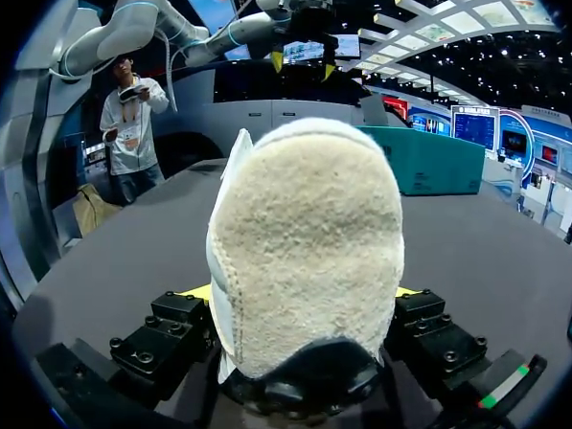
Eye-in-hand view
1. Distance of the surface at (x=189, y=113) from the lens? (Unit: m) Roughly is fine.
I'd estimate 2.21 m.
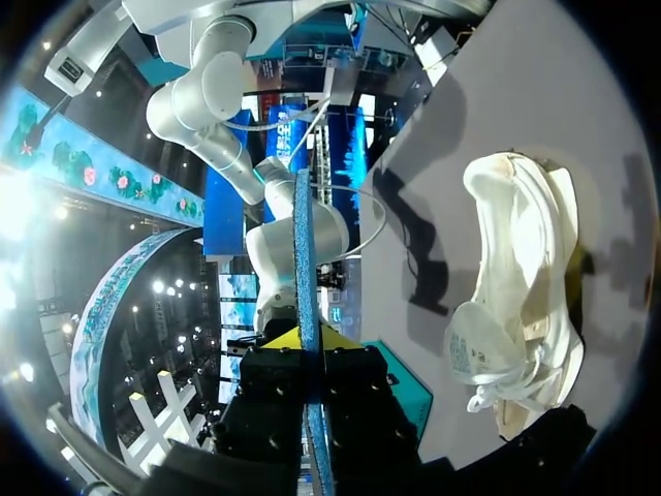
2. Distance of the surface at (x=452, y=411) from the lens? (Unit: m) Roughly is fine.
I'd estimate 0.25 m.
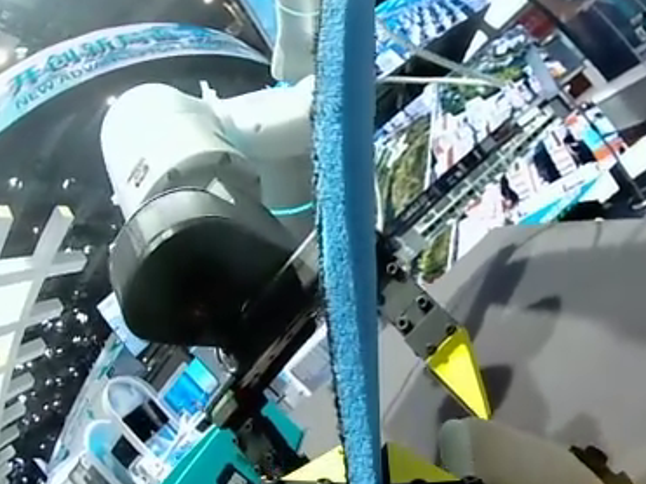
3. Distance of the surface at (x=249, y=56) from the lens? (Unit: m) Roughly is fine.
I'd estimate 4.85 m.
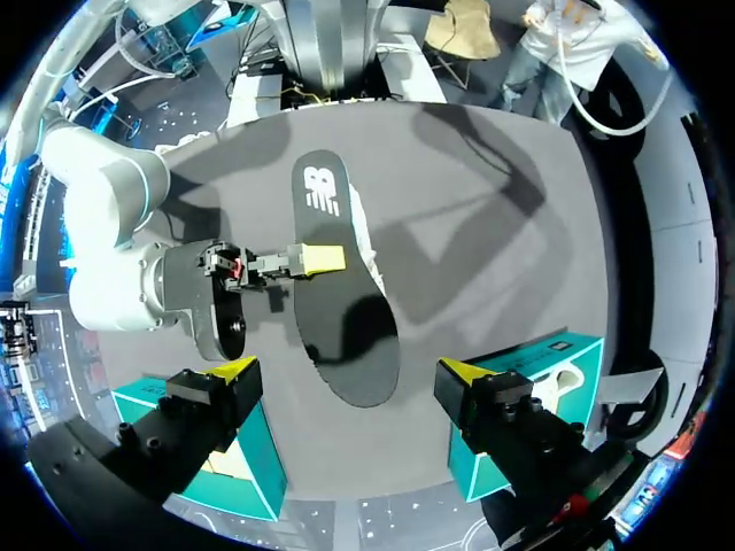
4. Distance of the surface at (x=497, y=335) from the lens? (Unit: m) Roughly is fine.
I'd estimate 0.46 m.
